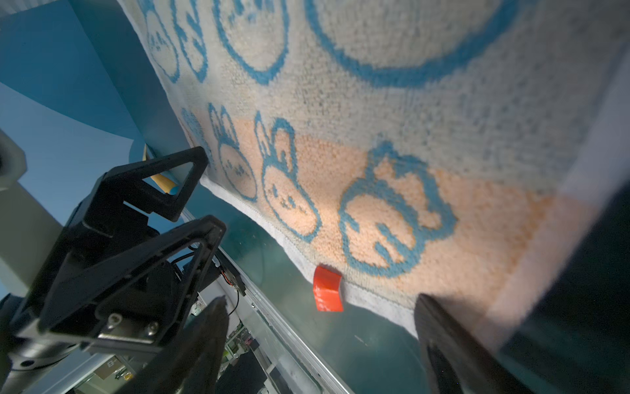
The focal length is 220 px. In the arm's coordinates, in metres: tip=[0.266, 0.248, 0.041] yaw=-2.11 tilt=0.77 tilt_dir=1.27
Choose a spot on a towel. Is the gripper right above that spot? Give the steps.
Towel: at (392, 129)
Spot straight below the gripper: (354, 264)
Offset right in the image ≈ 0.006 m
Offset up in the image ≈ 0.070 m
Image right, in the arm's axes = (cos(yaw), sin(yaw)) = (cos(-2.11), sin(-2.11)) = (-0.513, -0.858)
Image up, in the arm's axes = (-sin(yaw), cos(yaw)) = (0.858, -0.513)
Move = offset right · image right + offset up · image up = 0.006 · (-0.513, -0.858) + 0.070 · (0.858, -0.513) = (0.057, -0.041) m
Target = tip + move = (0.266, 0.248) + (0.057, -0.041) = (0.323, 0.207) m
Length of the move = √(0.057² + (-0.041)²) = 0.070 m
Lined up (within 0.02 m)? 0.070 ≥ 0.02, so no
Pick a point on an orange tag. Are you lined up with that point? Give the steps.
Orange tag: at (326, 281)
Spot straight below the gripper: (354, 264)
Offset right in the image ≈ -0.012 m
Offset up in the image ≈ -0.019 m
Image right, in the arm's axes = (cos(yaw), sin(yaw)) = (cos(-2.11), sin(-2.11)) = (-0.513, -0.858)
Image up, in the arm's axes = (-sin(yaw), cos(yaw)) = (0.858, -0.513)
Move = offset right · image right + offset up · image up = -0.012 · (-0.513, -0.858) + (-0.019) · (0.858, -0.513) = (-0.010, 0.020) m
Target = tip + move = (0.266, 0.248) + (-0.010, 0.020) = (0.256, 0.268) m
Length of the move = √((-0.010)² + 0.020²) = 0.022 m
Lined up (within 0.02 m)? 0.022 ≥ 0.02, so no
